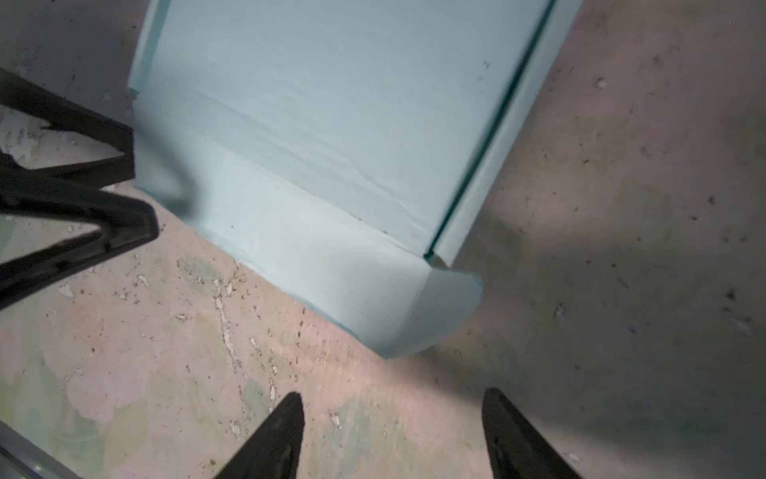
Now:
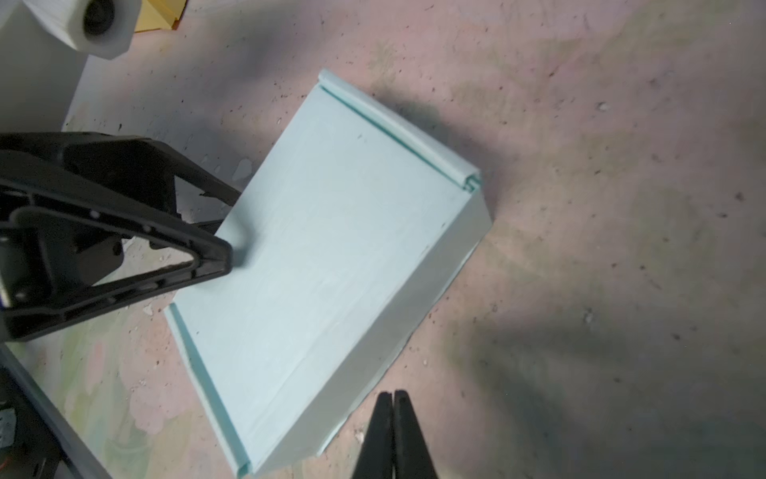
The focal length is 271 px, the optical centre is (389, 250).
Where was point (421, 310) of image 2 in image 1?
hidden
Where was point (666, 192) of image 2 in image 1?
[648, 190]
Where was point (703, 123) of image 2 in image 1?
[696, 117]
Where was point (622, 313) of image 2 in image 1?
[589, 308]
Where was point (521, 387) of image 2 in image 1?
[491, 374]
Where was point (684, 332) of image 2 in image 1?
[639, 327]
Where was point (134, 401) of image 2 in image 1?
[72, 390]
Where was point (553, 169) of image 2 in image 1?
[542, 153]
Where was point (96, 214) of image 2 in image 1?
moved
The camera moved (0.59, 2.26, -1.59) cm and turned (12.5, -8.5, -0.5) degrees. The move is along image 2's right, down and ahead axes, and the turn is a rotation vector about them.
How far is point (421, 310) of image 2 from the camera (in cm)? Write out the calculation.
Same point in image 1: hidden, so can't triangulate
Depth by eye ≈ 13.1 cm
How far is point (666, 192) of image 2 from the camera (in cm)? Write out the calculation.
Same point in image 1: (648, 190)
Lens distortion: small
Without the rotation = (648, 190) rotated by (-12.5, 8.5, 0.5) degrees = (730, 248)
Disparity in x = 730 − 666 = 64 px
Pixels from centre = 730 − 389 = 341 px
Depth = (focal length × move right − pixels from centre × move ahead) / disparity = (271 × 0.59 − 341 × (-1.59)) / 64 = (159.89 − (-542.19)) / 64 = 702.08 / 64 = 11.0 cm
